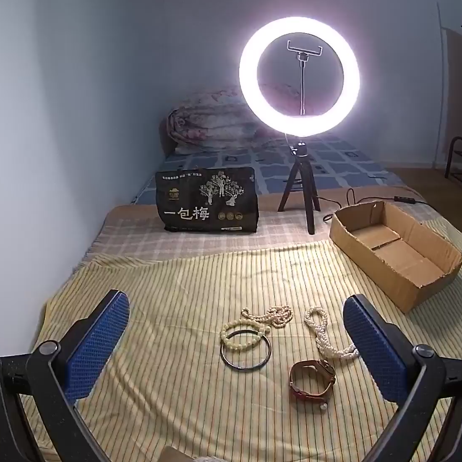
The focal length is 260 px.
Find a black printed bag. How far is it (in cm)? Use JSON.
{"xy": [198, 200], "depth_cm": 58.6}
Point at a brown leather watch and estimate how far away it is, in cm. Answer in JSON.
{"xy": [324, 369], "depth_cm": 27.6}
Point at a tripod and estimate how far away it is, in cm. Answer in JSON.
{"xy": [306, 183], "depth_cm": 56.9}
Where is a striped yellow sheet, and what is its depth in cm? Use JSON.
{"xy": [165, 390], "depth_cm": 28.0}
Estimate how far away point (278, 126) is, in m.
0.509
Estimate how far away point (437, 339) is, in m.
0.276
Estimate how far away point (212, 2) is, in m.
1.222
